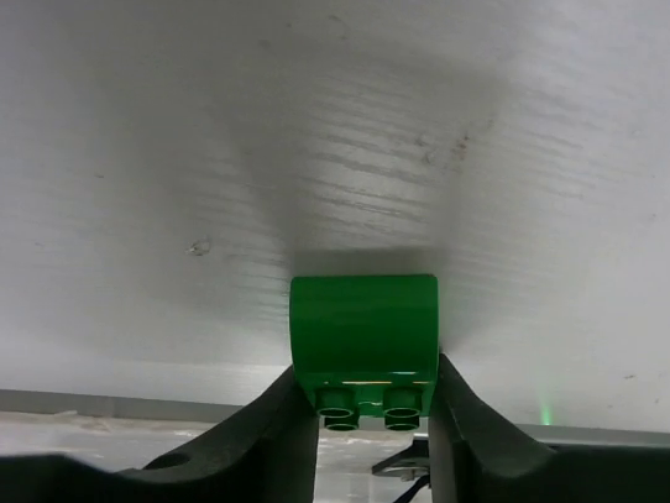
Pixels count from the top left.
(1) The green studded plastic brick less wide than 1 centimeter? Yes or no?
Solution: no
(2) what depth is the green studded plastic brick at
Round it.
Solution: roughly 10 centimeters
